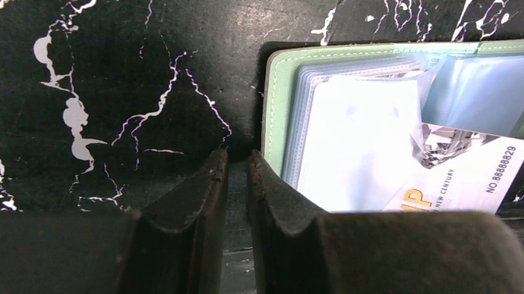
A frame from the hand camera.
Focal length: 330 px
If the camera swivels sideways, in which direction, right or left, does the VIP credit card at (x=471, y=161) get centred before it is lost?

Right.

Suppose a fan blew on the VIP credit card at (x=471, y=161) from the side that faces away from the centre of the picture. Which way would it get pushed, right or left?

Left.

